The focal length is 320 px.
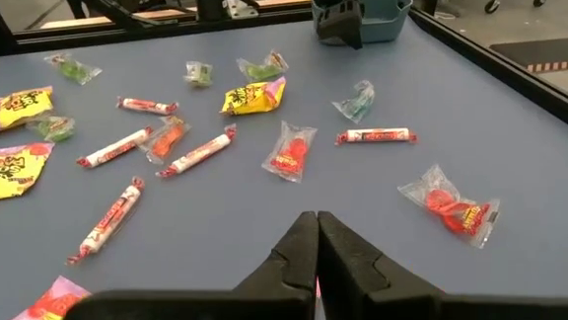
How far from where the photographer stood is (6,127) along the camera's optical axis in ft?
1.205

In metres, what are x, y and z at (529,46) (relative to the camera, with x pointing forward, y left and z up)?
(2.518, -1.954, 0.900)

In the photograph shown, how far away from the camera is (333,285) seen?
0.080m

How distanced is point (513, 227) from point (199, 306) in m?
0.283

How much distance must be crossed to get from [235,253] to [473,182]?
216 millimetres

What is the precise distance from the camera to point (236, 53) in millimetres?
511

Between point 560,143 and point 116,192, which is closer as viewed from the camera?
point 116,192

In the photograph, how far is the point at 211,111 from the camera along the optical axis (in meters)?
0.386

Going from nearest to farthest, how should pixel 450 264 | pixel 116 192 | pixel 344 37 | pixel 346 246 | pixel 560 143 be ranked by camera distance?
pixel 346 246
pixel 450 264
pixel 116 192
pixel 560 143
pixel 344 37

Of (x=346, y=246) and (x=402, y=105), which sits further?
(x=402, y=105)

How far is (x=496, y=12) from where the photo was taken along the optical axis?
315.0cm

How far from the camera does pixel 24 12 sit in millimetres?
3166

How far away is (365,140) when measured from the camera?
330mm

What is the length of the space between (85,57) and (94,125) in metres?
0.222

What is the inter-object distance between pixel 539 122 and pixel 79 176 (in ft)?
1.579

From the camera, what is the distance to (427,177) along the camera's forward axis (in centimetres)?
28.3

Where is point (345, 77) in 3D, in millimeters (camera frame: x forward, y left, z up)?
(437, -84, 112)

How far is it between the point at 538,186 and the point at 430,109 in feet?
0.451

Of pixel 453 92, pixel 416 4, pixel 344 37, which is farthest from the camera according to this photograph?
pixel 416 4

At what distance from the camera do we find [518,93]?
391 mm

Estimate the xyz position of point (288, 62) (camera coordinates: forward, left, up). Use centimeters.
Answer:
(47.9, -0.7, 14.4)

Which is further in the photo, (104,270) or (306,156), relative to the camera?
(306,156)

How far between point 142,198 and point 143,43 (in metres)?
0.382
